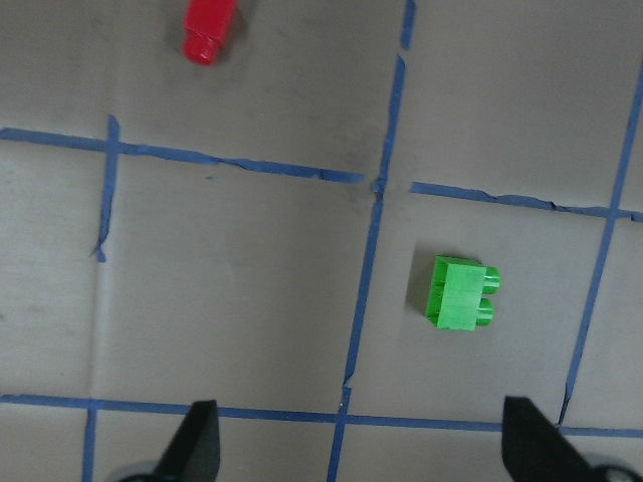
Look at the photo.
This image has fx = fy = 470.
the spot at (122, 439) depth: 45.0 cm.
measured depth of the spot at (21, 461): 44.3 cm.
more distant of the spot at (370, 370) / the spot at (170, 462): The spot at (370, 370).
distance camera to the spot at (279, 77): 40.5 cm.
estimated depth of the spot at (257, 396): 45.8 cm.
the spot at (146, 267) → the spot at (370, 370) length: 23.6 cm.
the spot at (146, 267) depth (from camera): 42.2 cm.
